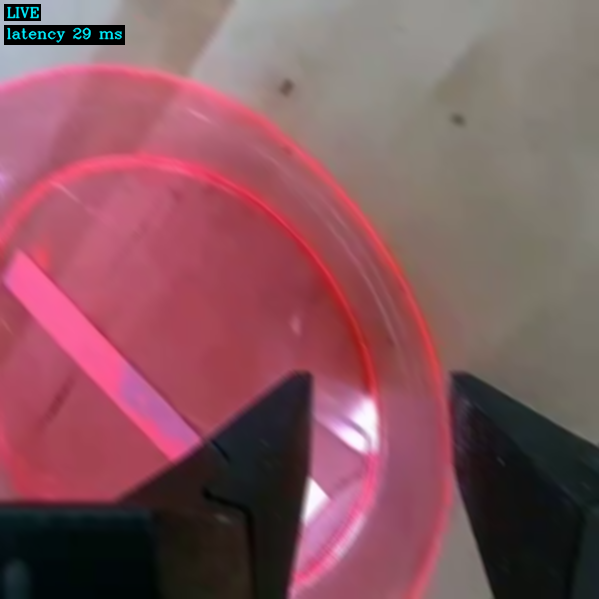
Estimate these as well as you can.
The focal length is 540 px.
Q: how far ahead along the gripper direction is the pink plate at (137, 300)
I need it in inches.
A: 1.2
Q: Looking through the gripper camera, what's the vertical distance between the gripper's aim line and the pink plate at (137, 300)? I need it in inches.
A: up 0.4
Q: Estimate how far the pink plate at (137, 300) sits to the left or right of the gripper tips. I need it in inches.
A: left 2.4
